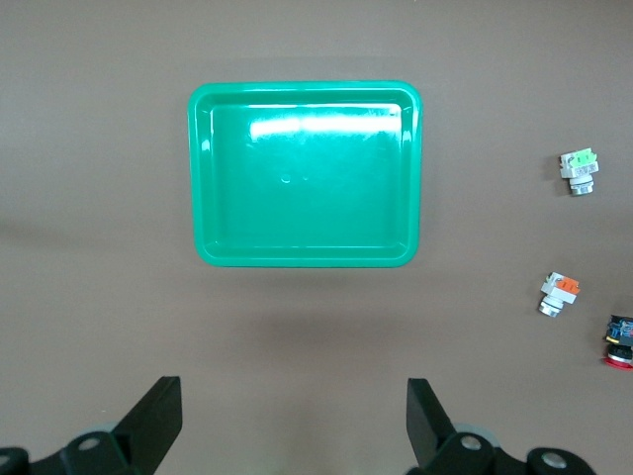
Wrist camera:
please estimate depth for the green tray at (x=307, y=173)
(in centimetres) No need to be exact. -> 58 cm.
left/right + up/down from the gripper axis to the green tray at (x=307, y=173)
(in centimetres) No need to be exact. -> 1 cm left, 13 cm up.
